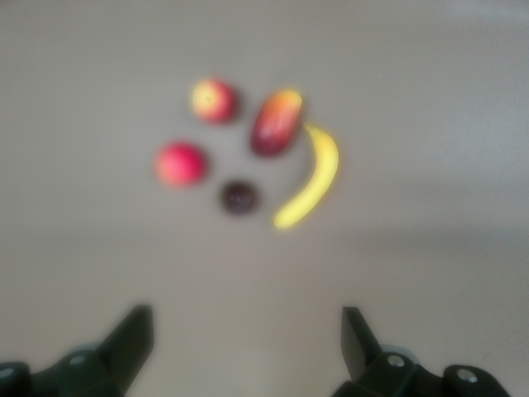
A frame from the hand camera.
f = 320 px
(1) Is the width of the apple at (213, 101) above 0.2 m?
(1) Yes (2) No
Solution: (2) No
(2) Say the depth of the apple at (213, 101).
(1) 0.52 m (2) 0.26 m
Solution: (1) 0.52 m
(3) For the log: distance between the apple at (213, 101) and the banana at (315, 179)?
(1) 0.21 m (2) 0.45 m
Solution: (1) 0.21 m
